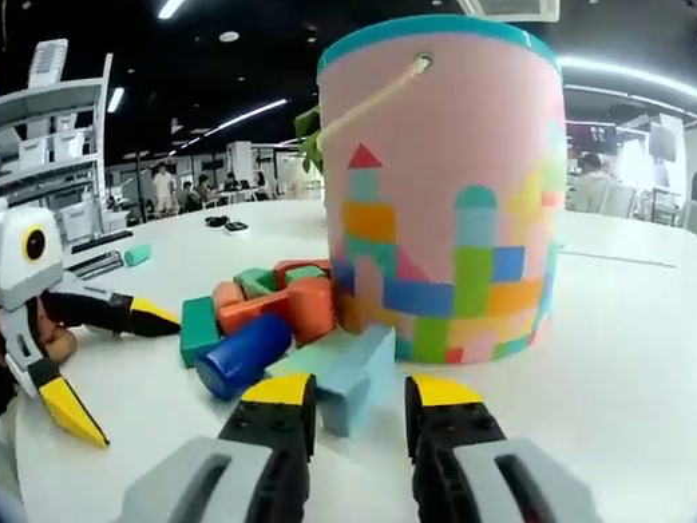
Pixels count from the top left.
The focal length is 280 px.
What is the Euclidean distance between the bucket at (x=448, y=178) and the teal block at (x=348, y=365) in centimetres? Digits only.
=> 9.7
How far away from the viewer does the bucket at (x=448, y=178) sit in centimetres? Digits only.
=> 12.3
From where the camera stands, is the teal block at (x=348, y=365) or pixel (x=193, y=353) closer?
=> teal block at (x=348, y=365)
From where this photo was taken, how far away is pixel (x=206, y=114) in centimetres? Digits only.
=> 433.5
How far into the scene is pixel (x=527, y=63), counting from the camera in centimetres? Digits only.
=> 9.8
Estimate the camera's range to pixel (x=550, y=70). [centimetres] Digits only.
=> 10.4
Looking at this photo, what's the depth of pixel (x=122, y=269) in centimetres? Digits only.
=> 38.7
